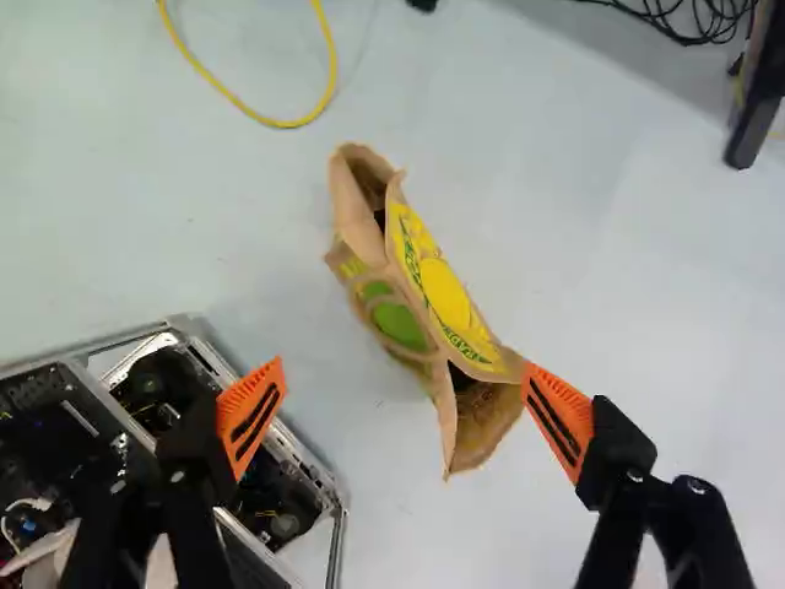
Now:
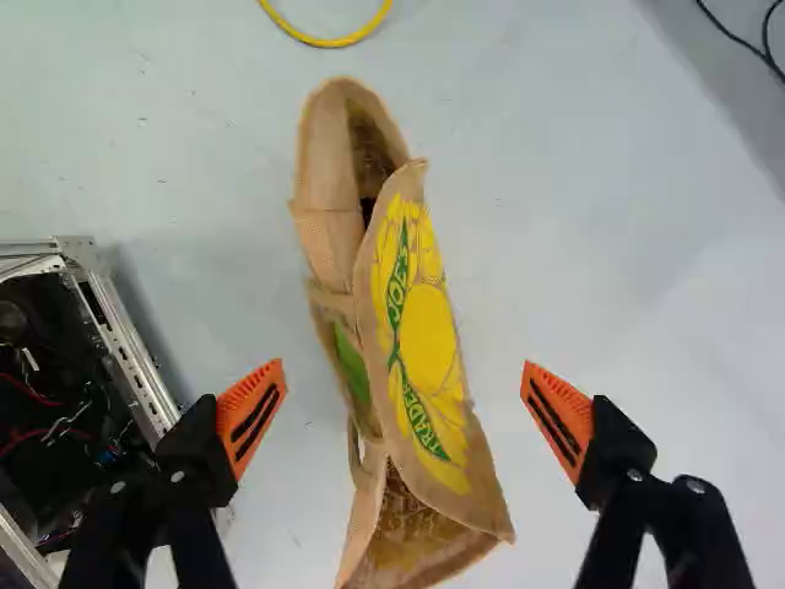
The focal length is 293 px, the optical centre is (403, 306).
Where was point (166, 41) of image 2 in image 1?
[189, 160]
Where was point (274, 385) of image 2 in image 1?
on the gripper
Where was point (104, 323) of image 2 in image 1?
[212, 371]
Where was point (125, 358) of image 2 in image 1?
hidden
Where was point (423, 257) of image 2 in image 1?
[420, 240]
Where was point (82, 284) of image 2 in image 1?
[189, 347]
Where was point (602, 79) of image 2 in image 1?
[500, 71]
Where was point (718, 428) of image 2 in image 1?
[707, 294]
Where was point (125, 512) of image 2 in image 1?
on the gripper
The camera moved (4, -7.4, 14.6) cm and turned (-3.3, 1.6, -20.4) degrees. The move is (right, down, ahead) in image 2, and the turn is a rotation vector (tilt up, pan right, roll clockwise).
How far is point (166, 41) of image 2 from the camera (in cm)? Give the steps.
In image 1: (189, 160)
Lens distortion: too large to triangulate
Depth by eye: about 44.0 cm
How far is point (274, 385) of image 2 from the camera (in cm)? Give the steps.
In image 1: it moves with the camera, so can't triangulate
Depth by eye: about 16.5 cm
